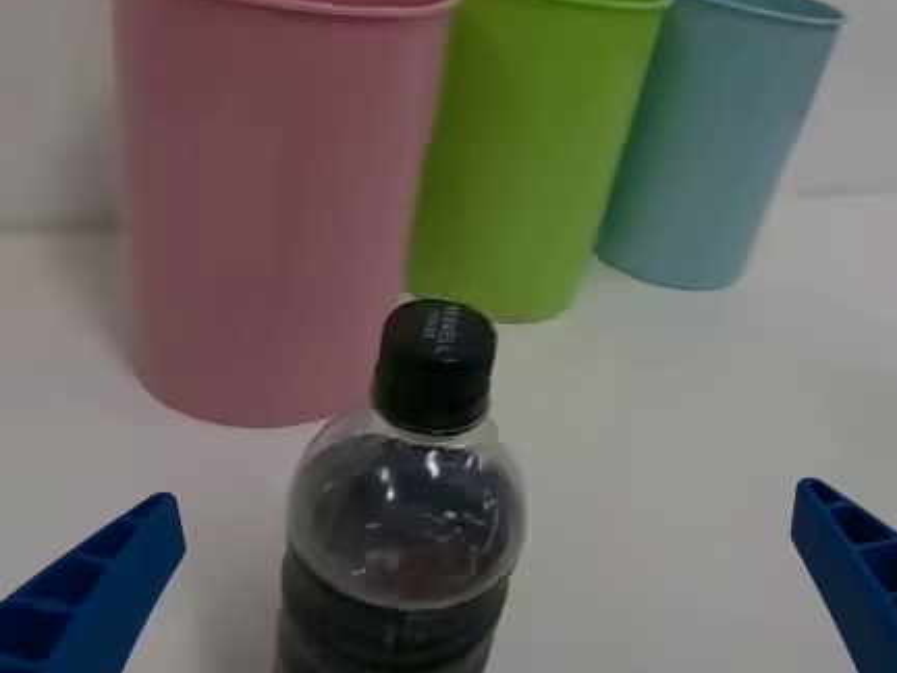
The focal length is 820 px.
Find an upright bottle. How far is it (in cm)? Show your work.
Location: (395, 588)
Edge pixels: (282, 556), (510, 578)
Apparent size = √((510 - 282)² + (578 - 556)²) = 229 px
Real size ≈ 6.4 cm
Depth = focal length × real size / apparent size = 820 × 6.4 / 229 = 22.9 cm
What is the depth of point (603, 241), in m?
0.667
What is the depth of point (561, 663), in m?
0.335
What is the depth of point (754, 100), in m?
0.578
